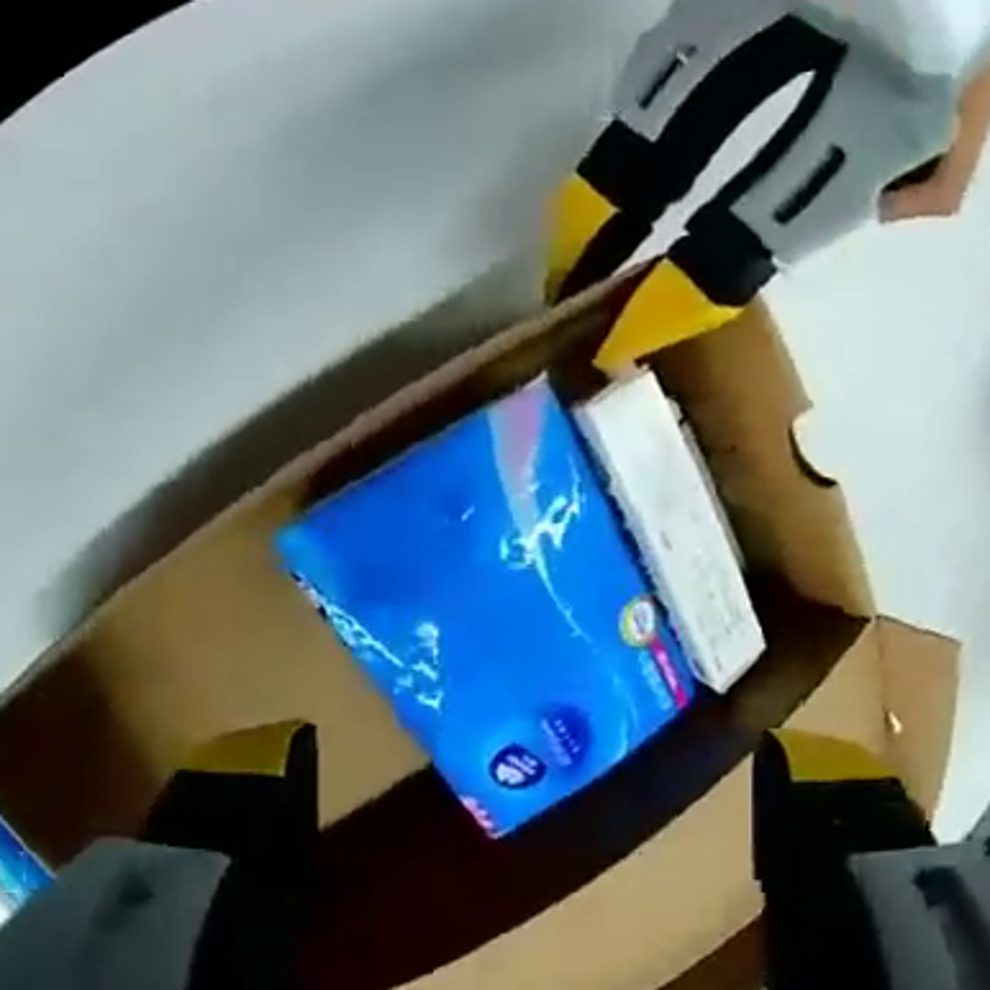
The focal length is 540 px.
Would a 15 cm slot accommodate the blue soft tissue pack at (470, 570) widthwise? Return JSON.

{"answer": true}

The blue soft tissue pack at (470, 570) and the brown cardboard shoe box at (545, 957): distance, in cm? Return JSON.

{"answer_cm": 15.5}

